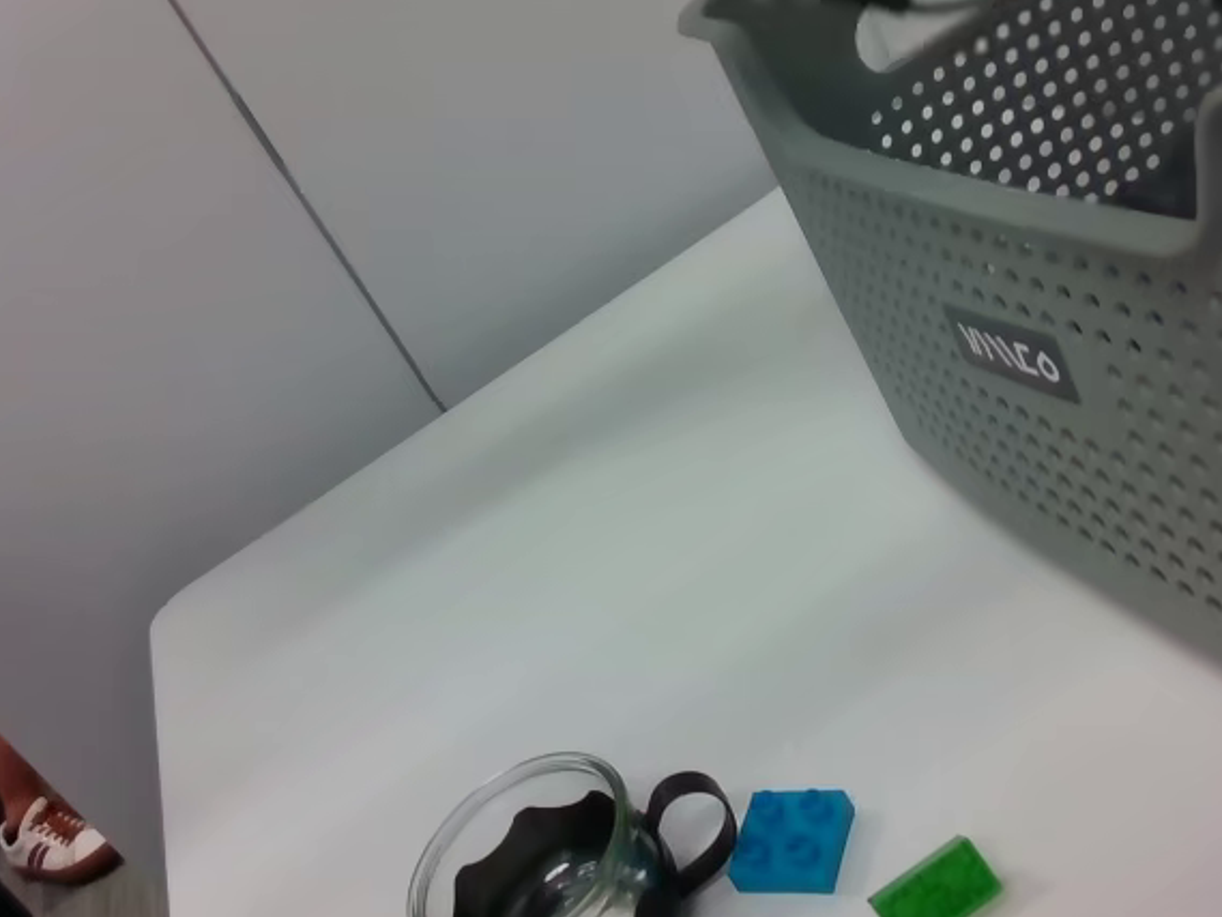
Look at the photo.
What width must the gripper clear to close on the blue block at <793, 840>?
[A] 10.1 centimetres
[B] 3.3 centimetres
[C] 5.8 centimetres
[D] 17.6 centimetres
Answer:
B
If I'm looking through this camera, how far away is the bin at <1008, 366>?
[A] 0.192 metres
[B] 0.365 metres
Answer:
B
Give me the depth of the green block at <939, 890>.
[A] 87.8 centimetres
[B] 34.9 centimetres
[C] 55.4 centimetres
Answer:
B
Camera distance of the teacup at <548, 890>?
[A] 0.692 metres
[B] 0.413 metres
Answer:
B
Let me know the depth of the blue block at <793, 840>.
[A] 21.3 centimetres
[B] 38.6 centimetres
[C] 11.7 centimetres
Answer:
B
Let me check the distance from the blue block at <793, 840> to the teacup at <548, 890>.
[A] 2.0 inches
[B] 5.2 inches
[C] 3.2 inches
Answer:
C
